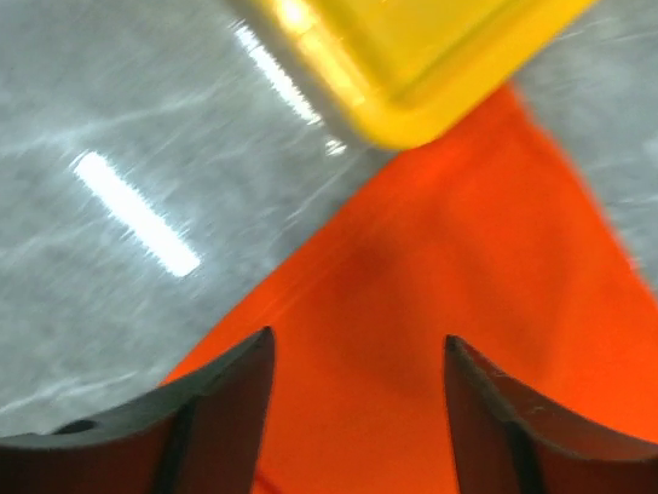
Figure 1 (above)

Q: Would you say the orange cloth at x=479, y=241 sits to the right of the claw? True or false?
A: True
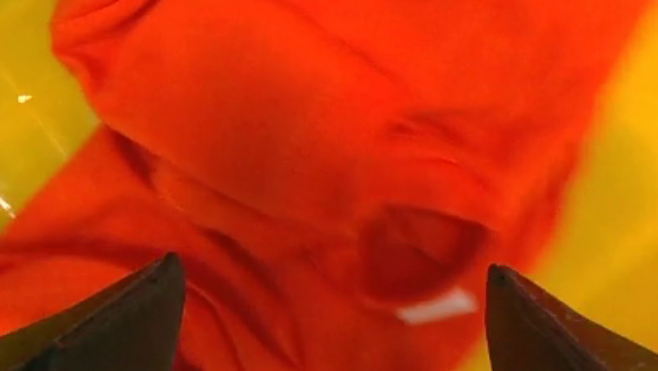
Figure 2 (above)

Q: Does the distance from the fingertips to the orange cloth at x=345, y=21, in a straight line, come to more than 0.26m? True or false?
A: False
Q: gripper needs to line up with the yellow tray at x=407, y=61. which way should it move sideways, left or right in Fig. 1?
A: Right
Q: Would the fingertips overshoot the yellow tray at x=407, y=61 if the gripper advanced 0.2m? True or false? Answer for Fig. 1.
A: True
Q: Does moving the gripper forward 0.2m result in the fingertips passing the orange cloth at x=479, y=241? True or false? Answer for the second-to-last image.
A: True
